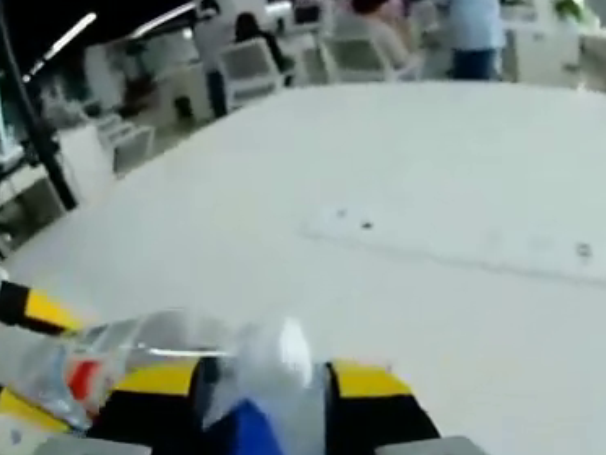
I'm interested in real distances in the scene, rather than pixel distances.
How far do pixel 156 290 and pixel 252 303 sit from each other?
10.0 centimetres

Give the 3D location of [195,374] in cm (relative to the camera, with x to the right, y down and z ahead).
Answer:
(-3.3, 4.7, 9.9)

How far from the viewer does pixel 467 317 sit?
20.1cm

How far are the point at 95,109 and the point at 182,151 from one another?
14.740 feet

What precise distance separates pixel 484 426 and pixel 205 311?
0.211 meters

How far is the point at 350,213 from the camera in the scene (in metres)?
0.332

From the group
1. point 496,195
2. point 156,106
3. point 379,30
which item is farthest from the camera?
point 156,106

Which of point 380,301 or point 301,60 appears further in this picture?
point 301,60

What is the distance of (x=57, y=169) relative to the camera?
0.580 m

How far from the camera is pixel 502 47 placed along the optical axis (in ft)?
6.201

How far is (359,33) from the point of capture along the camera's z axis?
6.174 feet

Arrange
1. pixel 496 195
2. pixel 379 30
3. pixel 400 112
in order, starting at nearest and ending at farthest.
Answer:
1. pixel 496 195
2. pixel 400 112
3. pixel 379 30

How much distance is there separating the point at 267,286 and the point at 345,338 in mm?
83

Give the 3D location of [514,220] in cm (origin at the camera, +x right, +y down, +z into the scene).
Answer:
(18.8, -0.4, 26.5)

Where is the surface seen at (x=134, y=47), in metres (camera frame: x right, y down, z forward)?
(-2.351, -2.570, 4.000)

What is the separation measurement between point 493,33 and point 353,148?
7.078ft

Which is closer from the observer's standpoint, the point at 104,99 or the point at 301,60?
the point at 301,60

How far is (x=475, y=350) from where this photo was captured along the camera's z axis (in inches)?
7.09

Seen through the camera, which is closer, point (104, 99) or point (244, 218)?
point (244, 218)

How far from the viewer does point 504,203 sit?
287 mm

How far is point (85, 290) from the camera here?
0.307 meters

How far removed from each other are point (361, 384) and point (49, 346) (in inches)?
6.85

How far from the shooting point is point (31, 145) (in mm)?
517
